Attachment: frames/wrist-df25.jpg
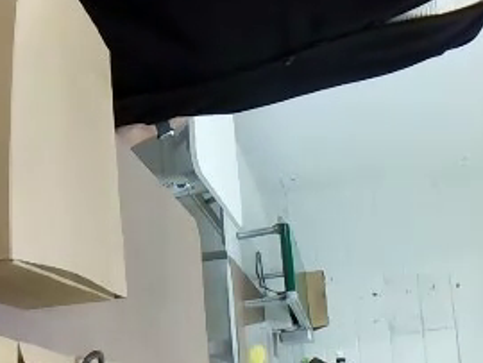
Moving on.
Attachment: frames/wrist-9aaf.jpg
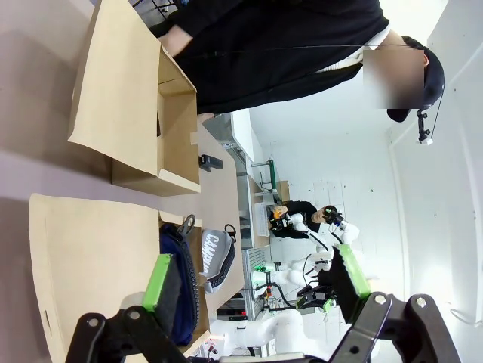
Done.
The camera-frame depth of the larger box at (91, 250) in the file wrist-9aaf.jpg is 0.26 m.
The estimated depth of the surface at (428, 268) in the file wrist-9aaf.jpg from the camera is 2.69 m.
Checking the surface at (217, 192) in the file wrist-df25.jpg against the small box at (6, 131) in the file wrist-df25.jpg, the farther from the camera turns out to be the surface at (217, 192) in the file wrist-df25.jpg.
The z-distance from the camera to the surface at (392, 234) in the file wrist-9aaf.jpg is 3.33 m.
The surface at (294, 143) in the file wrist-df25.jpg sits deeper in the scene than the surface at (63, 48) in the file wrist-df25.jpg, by 3.06 m.
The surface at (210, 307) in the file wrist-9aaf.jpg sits 0.76 m from the camera.
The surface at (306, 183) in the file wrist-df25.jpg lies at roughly 3.94 m from the camera.
